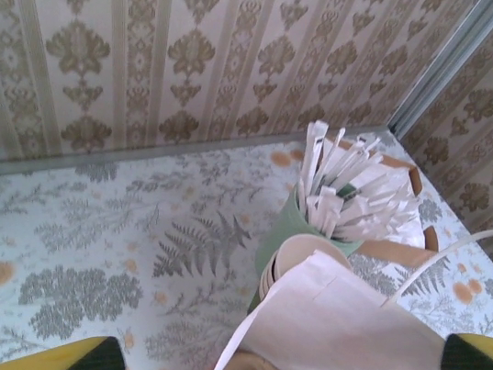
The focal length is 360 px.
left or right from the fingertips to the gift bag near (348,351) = Right
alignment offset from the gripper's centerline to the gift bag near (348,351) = 0.06 m right / 0.16 m down
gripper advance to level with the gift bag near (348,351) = 0.16 m
